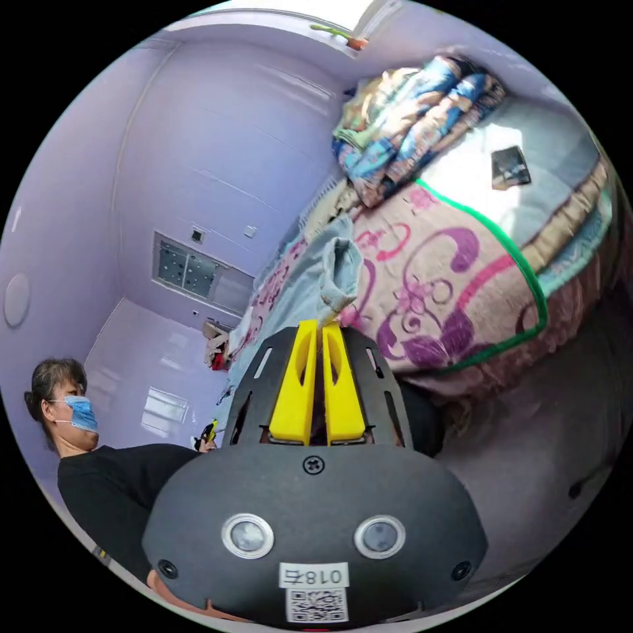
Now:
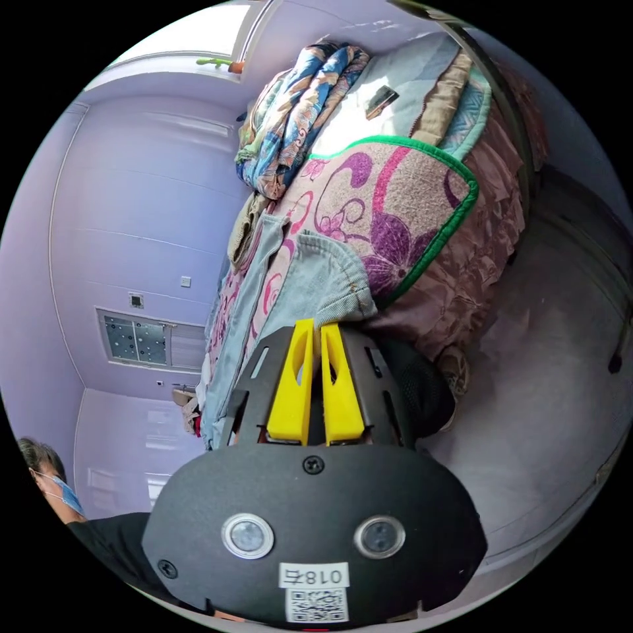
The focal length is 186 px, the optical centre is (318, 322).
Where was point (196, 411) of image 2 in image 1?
[220, 348]
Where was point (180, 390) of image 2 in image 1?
[212, 325]
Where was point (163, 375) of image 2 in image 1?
[200, 307]
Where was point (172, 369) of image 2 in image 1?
[211, 304]
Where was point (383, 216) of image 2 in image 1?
[461, 315]
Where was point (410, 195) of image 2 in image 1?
[490, 308]
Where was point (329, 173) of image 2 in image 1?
[434, 225]
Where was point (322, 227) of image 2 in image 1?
[409, 285]
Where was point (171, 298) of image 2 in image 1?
[232, 242]
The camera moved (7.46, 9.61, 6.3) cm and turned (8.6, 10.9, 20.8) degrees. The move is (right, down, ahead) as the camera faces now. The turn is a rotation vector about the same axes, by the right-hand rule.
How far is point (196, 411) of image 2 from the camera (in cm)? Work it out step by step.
Same point in image 1: (220, 348)
Lens distortion: too large to triangulate
Depth: about 230.4 cm
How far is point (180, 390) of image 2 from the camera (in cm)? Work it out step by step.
Same point in image 1: (212, 325)
Lens distortion: too large to triangulate
Depth: about 237.8 cm
